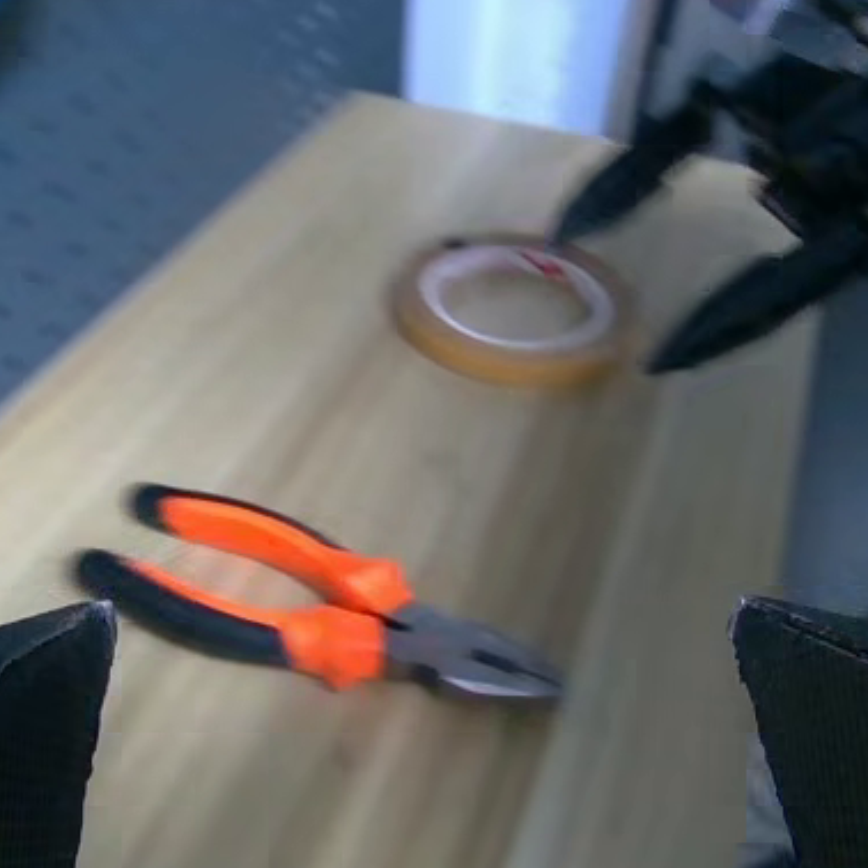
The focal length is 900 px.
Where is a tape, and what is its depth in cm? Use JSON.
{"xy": [451, 272], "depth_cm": 41.2}
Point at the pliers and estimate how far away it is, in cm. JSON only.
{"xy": [370, 630], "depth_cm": 26.1}
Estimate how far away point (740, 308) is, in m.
0.29
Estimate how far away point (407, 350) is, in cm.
38.3
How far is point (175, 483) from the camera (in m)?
0.33
